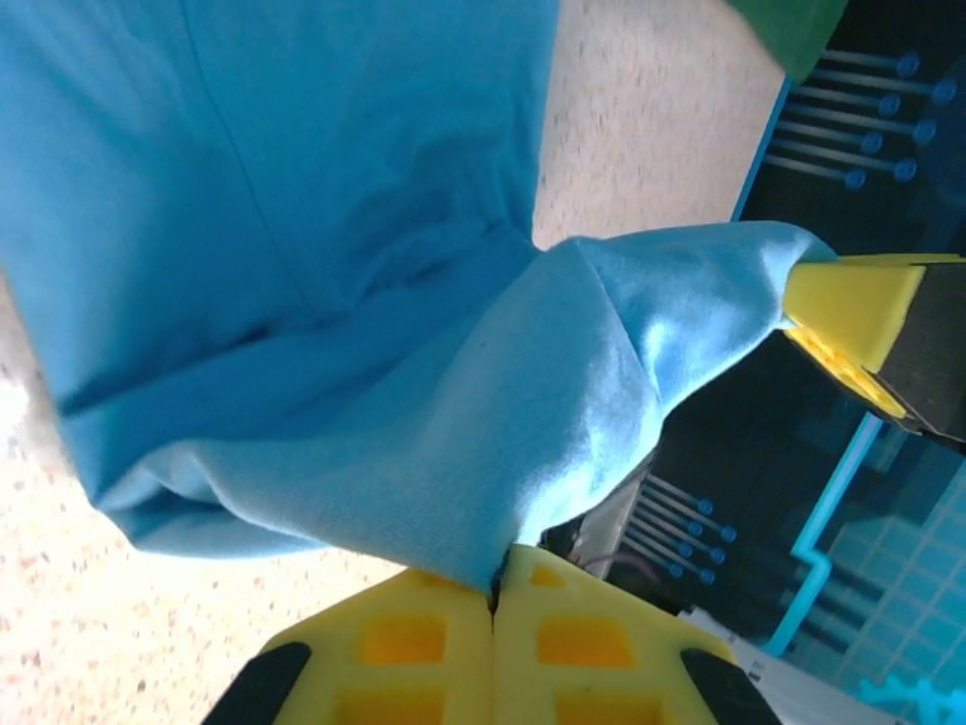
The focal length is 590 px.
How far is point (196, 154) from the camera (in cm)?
17.5
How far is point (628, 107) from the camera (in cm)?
36.4
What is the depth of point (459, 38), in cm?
23.3
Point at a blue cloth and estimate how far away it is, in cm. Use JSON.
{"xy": [307, 336], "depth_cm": 23.1}
